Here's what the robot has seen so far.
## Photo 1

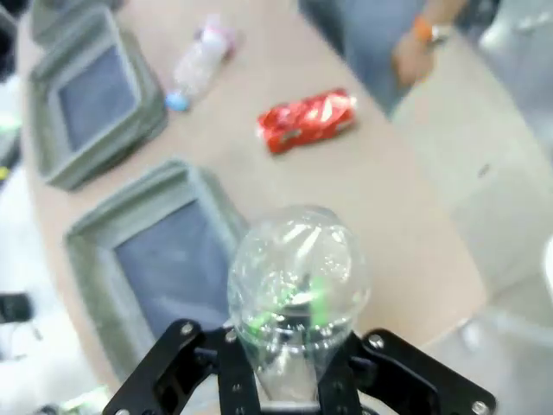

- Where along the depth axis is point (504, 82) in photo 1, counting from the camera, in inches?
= 52.1
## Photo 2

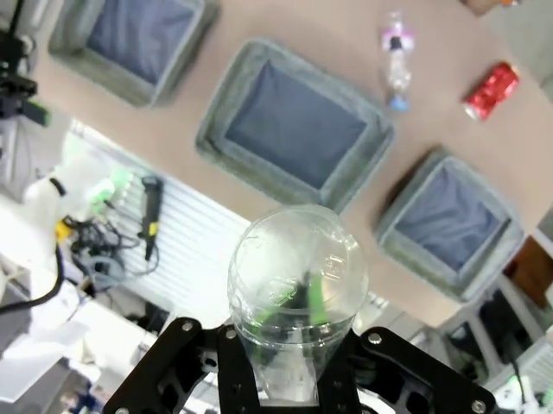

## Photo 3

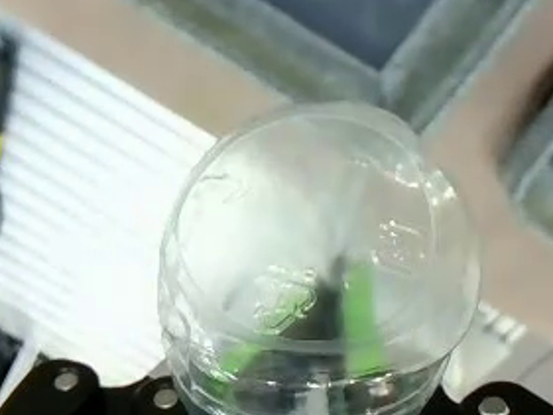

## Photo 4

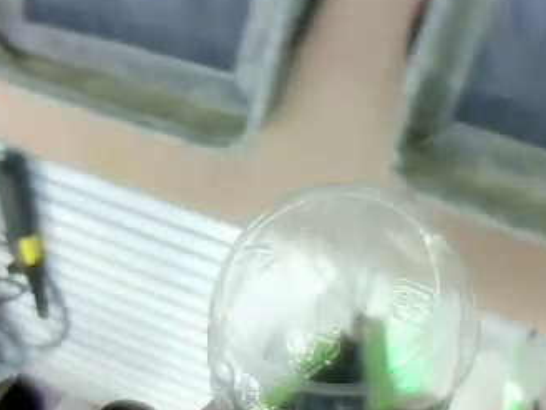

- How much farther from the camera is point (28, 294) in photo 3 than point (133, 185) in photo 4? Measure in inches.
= 16.7
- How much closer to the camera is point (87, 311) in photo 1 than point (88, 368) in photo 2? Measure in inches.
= 28.5
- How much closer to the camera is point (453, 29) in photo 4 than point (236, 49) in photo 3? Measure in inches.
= 5.8
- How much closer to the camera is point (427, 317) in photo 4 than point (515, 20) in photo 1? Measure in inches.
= 49.6
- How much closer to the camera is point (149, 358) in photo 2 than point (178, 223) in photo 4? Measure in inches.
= 25.3
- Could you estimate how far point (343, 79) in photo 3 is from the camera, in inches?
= 23.3
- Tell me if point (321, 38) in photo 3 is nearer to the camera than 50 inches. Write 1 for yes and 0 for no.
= 1
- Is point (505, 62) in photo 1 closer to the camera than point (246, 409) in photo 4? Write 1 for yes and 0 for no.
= 0
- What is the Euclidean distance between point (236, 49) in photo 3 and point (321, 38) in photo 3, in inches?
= 3.2
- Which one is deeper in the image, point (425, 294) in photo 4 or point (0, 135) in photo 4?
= point (0, 135) in photo 4
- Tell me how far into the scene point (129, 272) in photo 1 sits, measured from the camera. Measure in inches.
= 16.7
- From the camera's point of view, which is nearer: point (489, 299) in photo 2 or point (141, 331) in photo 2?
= point (141, 331) in photo 2
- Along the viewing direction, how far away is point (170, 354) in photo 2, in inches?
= 3.7
